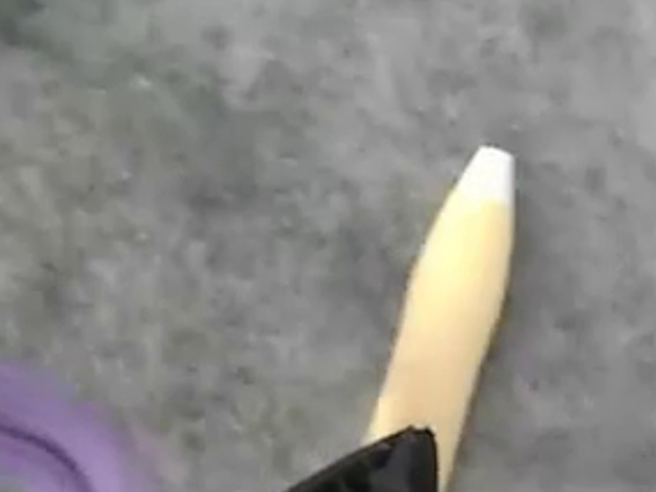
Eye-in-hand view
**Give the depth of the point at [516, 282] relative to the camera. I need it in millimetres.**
130

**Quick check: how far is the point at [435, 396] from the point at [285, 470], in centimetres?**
2.6

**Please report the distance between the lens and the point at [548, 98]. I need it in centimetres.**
12.7

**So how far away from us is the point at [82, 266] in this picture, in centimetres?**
14.8

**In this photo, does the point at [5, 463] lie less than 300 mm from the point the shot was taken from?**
yes

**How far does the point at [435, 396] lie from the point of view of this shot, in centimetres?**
12.8

